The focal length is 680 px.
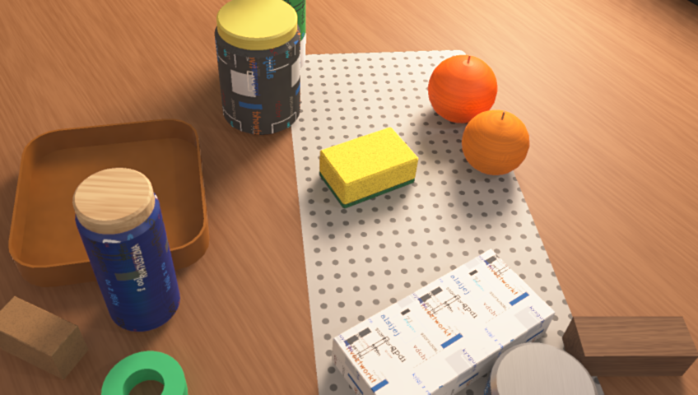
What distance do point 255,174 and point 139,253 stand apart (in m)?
0.23

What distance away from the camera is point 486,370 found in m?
0.57

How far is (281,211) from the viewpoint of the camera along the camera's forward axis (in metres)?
0.69

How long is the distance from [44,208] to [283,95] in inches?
10.53

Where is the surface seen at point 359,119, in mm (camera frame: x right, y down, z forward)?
(12, -91, 791)

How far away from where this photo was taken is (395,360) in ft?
1.77

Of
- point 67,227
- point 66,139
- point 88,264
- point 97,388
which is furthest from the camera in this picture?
point 66,139

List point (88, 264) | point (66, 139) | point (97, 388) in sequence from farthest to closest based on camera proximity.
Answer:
point (66, 139) → point (88, 264) → point (97, 388)

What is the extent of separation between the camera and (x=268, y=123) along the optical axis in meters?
0.75

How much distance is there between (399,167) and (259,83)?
0.17 metres

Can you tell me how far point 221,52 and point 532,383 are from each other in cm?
43.6

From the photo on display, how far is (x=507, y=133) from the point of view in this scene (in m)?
0.69

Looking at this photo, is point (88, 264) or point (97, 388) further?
point (88, 264)

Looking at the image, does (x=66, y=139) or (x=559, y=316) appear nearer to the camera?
(x=559, y=316)

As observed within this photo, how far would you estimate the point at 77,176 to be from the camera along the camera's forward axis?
2.304ft

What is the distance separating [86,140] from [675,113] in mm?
690

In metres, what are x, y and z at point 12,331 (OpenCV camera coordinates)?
(-0.266, 0.106, 0.536)

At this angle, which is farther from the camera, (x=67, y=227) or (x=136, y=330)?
(x=67, y=227)

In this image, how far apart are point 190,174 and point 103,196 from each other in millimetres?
219

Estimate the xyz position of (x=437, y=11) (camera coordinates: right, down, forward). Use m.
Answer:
(0.125, -0.264, 0.960)

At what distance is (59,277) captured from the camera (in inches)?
23.83

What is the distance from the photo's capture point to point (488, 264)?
610 millimetres

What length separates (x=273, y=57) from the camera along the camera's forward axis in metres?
0.69
